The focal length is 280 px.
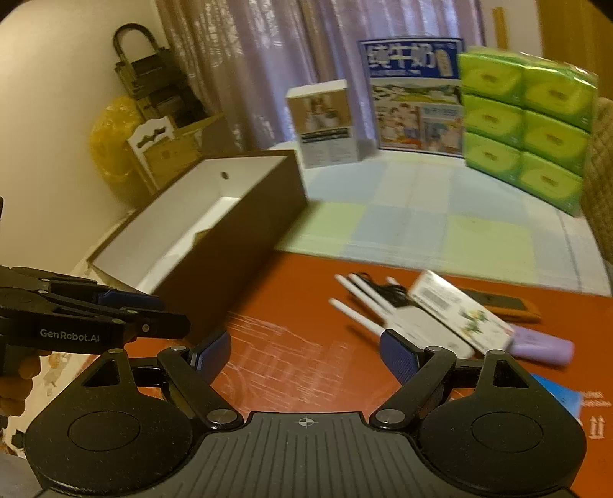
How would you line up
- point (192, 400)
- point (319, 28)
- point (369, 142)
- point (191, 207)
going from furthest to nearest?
point (319, 28) → point (369, 142) → point (191, 207) → point (192, 400)

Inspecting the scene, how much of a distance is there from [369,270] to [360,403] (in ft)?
0.621

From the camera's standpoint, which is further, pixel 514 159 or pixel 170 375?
pixel 514 159

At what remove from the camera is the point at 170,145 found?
115.6 cm

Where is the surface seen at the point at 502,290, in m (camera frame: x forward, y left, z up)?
(0.308, -0.253, -0.034)

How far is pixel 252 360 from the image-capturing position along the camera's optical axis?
33.4 centimetres

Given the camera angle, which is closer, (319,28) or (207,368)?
(207,368)

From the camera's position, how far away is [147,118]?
4.660 feet

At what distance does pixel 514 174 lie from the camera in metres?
0.421

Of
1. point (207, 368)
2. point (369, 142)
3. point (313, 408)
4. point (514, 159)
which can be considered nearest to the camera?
point (207, 368)

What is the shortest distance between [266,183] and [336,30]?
4.140ft

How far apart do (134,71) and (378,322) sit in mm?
2005

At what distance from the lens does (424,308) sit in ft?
0.973

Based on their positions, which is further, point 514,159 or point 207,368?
point 514,159

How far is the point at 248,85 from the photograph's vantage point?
1521mm

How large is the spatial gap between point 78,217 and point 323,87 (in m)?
1.555

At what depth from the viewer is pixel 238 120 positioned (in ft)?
5.727

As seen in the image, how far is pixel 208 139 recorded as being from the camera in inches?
45.77

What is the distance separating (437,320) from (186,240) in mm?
491

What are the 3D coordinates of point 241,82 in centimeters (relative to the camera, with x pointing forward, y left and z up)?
(151.6, 40.7, 114.7)

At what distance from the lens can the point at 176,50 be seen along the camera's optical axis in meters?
1.467

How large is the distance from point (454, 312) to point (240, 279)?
293 mm

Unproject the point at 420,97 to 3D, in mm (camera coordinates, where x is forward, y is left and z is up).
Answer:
(502, -245, 357)
